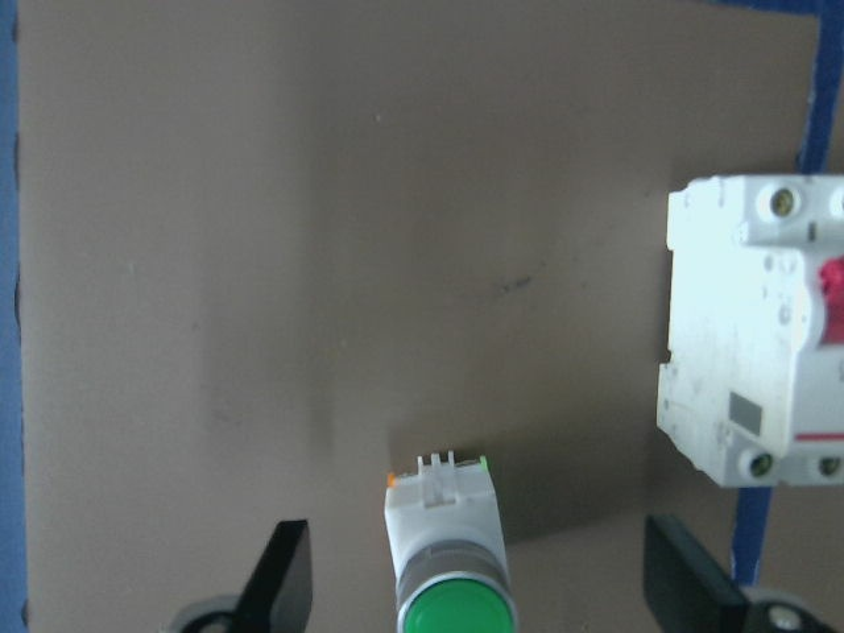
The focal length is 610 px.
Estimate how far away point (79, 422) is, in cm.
19.0
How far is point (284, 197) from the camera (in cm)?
18.2
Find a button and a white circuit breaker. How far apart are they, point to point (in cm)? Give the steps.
Button: at (450, 561), depth ≈ 14.4 cm
White circuit breaker: at (758, 336), depth ≈ 13.9 cm
Offset in the image plane ≈ 8.8 cm
Depth offset = 14.4 − 13.9 = 0.5 cm
Distance = √(offset in the image plane² + depth offset²) = √(8.8² + 0.5²) = 8.8 cm
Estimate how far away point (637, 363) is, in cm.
19.2
